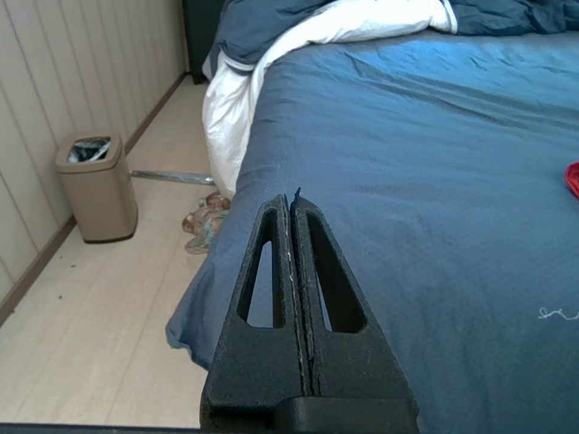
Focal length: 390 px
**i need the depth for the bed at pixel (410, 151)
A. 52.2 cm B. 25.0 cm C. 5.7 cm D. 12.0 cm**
A

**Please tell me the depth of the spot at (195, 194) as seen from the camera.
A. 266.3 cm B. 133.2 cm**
B

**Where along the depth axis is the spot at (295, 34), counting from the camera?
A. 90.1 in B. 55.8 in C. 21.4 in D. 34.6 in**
D

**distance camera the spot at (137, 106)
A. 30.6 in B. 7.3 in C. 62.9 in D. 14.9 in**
C

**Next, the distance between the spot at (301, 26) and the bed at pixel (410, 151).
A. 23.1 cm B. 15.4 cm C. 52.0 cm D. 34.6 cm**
C

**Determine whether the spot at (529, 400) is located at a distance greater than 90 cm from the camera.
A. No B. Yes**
A

